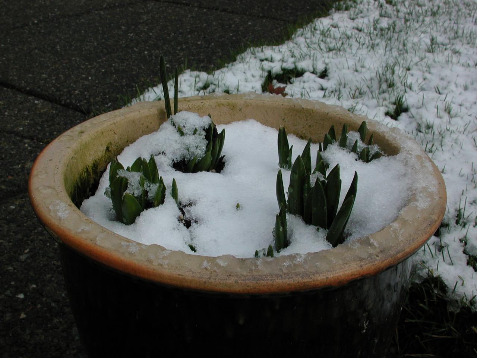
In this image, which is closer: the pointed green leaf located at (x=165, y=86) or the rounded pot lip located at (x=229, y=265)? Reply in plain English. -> In the comparison between the pointed green leaf located at (x=165, y=86) and the rounded pot lip located at (x=229, y=265), the closer to the camera is the rounded pot lip.
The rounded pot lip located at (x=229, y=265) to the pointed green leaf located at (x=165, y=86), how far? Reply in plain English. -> The distance separating the rounded pot lip located at (x=229, y=265) and the pointed green leaf located at (x=165, y=86) is roughly 29.4 centimeters.
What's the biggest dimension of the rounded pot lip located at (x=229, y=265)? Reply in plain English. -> In real life, the rounded pot lip located at (x=229, y=265) is about 37.4 centimeters long.
